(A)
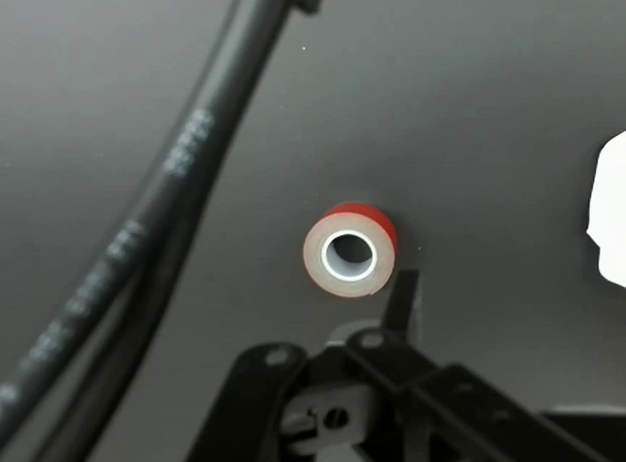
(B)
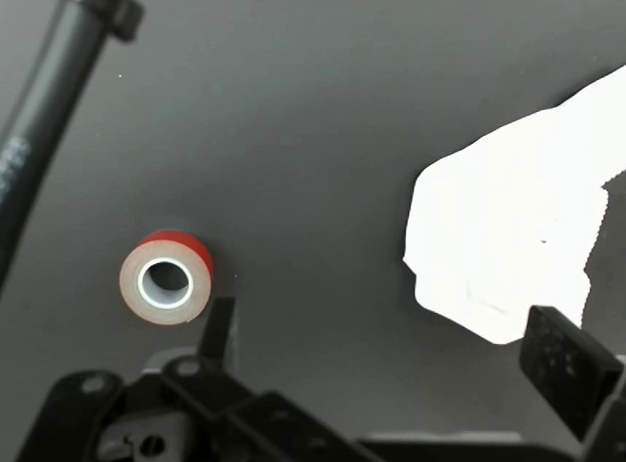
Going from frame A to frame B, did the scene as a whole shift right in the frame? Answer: No
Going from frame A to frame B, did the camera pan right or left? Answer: Right
